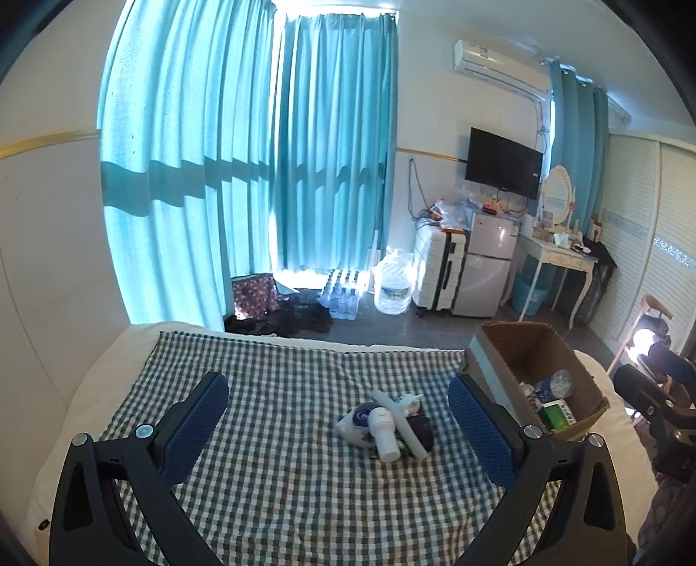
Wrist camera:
Let me know the depth of the green-checked cloth near (269, 392). Answer in m. Roughly is fine. 0.5 metres
At what distance from the camera does pixel (538, 180) appear? Answer in m. Roughly is fine. 1.6 metres
How much distance separates the camera from pixel (468, 175)? Answer in m. Roughly is fine. 1.7 metres
So how far away from us is pixel (371, 161) in this picture? Answer in m. Roughly is fine. 1.9 metres
Say the depth of pixel (476, 88). Answer in m. Roughly is fine. 1.4 metres
how far between pixel (476, 88) and pixel (538, 180)
Answer in m. Roughly is fine. 0.9 metres
Given pixel (163, 426) and pixel (473, 246), return the one farther from the camera. Pixel (473, 246)
